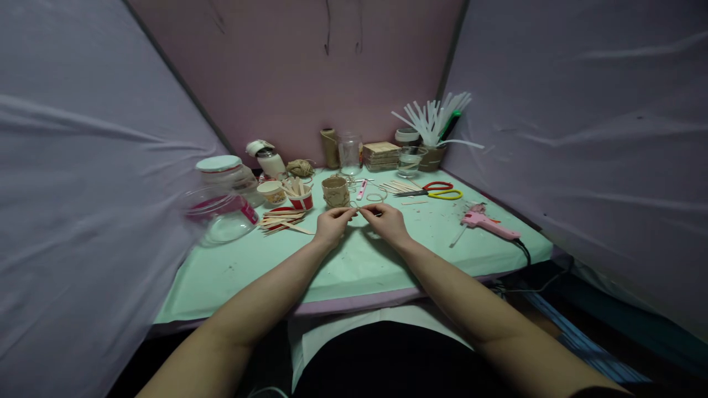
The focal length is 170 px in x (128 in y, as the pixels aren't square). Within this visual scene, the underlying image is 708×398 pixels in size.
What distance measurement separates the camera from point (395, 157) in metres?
0.651

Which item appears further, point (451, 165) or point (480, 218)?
point (451, 165)

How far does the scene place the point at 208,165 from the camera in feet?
1.381

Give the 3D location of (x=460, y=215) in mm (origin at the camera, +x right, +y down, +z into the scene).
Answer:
(299, 59, 454)

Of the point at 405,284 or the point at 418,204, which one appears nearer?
the point at 405,284

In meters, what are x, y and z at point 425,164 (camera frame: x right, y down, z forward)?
(0.293, -0.167, 0.634)

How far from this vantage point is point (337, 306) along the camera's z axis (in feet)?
0.999

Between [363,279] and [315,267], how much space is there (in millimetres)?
97

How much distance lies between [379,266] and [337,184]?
27.3 centimetres

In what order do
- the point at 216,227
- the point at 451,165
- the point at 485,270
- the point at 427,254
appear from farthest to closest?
1. the point at 451,165
2. the point at 216,227
3. the point at 485,270
4. the point at 427,254

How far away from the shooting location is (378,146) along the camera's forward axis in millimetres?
645

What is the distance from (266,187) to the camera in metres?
0.500

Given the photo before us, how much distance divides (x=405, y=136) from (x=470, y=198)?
14.13 inches

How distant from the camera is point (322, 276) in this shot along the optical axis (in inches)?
13.25

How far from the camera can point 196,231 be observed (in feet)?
1.401

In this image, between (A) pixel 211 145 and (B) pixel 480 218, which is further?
(A) pixel 211 145

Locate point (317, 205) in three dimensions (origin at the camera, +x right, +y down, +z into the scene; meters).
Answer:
(-0.085, 0.028, 0.531)

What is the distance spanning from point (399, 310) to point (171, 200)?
0.537 metres

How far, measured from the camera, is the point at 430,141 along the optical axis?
1.907 feet

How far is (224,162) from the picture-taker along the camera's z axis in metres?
0.436

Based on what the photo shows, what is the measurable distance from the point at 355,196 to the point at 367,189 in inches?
2.15

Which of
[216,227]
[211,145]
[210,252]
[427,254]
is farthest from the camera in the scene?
[211,145]

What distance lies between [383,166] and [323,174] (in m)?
0.238
